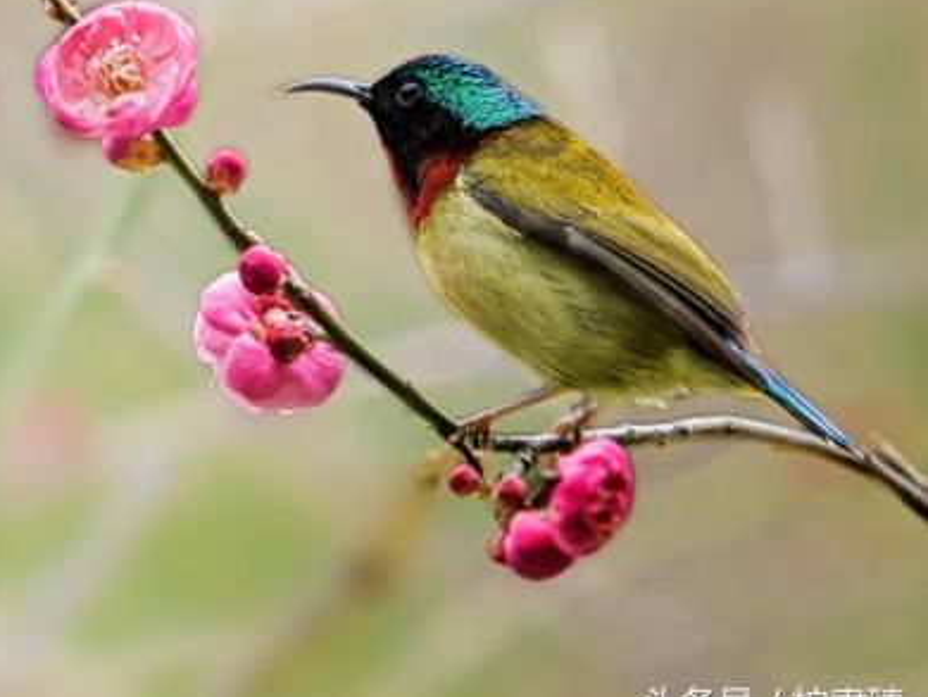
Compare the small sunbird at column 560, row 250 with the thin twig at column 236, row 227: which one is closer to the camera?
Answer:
thin twig
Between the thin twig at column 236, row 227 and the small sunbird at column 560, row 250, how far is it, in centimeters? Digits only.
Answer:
9
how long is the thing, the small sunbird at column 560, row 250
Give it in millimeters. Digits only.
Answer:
102
